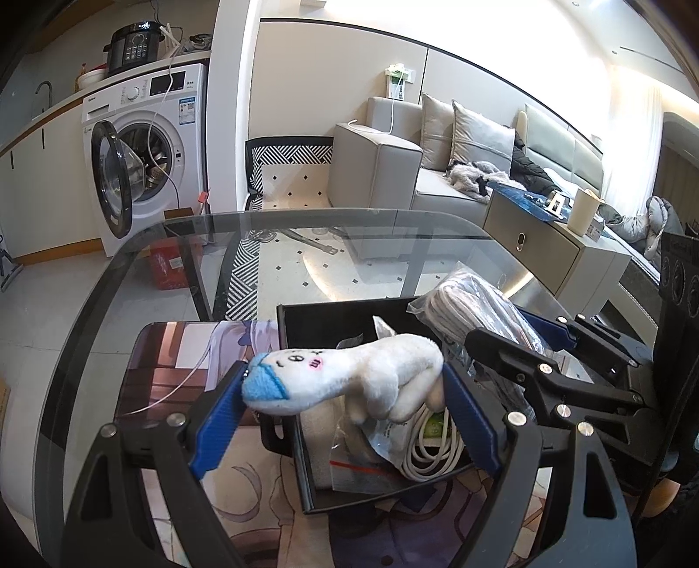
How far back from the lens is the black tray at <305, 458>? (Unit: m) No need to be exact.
Around 0.10 meters.
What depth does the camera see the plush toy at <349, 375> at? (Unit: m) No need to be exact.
Around 0.10 meters.
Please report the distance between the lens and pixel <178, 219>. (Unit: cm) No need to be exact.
Around 40 centimeters.
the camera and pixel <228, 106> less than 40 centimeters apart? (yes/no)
No.
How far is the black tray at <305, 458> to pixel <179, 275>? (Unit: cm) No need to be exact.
Around 29 centimeters.
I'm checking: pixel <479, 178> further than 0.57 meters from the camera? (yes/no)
Yes.
